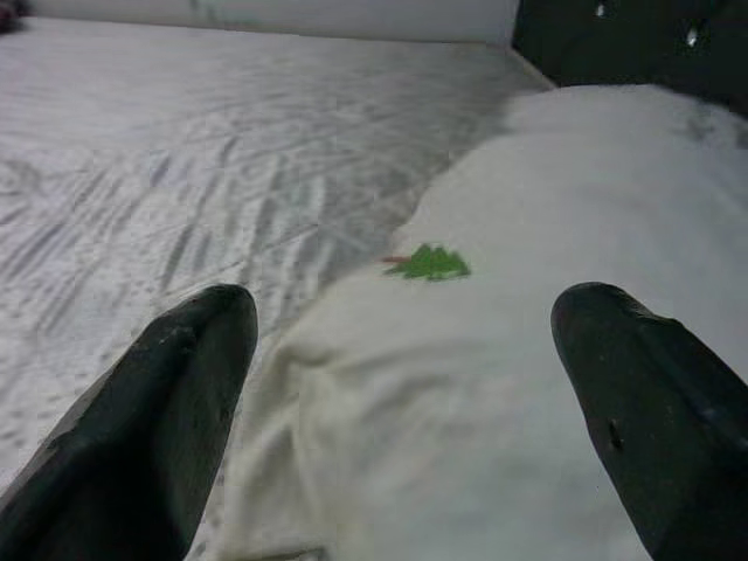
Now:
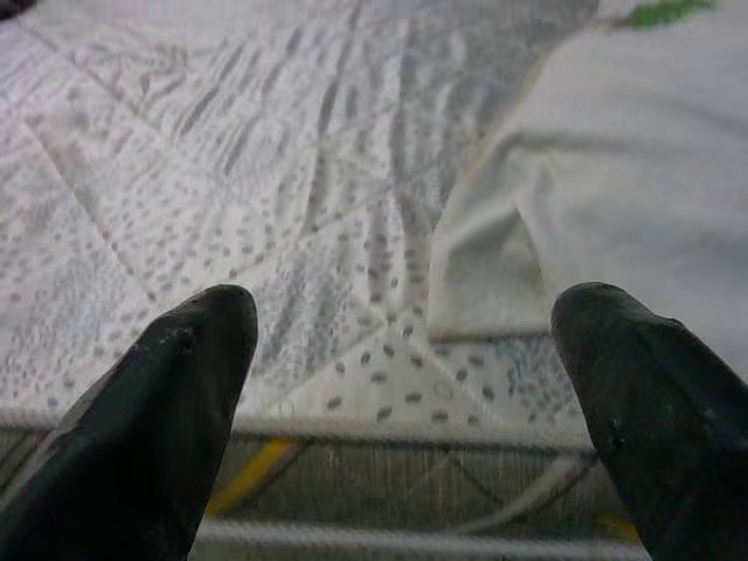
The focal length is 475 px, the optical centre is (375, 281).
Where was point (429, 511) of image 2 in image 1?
out of view
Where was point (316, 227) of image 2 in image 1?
hidden
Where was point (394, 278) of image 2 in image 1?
hidden
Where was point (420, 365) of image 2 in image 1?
out of view
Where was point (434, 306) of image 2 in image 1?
[227, 520]
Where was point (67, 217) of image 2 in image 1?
out of view
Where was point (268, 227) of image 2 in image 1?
hidden
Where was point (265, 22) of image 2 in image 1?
[137, 146]
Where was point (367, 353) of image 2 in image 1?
out of view
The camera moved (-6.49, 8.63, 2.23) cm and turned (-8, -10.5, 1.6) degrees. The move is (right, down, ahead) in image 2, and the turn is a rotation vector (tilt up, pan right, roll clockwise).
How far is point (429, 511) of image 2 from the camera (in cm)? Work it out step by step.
Match in image 1: out of view, so can't triangulate
Depth ≈ 24.9 cm
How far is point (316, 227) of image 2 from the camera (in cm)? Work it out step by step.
Match in image 1: hidden, so can't triangulate
Depth ≈ 35.1 cm
